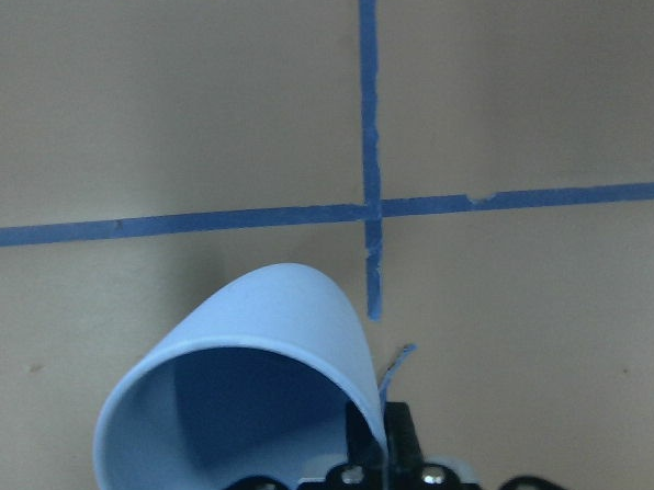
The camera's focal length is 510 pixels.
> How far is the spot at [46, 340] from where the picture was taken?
27.7 cm
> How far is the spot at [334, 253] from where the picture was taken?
28.2 cm
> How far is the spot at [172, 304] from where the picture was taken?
28.0 cm
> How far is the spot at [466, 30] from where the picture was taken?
27.5 cm
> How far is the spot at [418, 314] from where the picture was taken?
28.9 cm
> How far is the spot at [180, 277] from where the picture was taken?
27.8 cm
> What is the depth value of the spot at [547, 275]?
29.2 cm
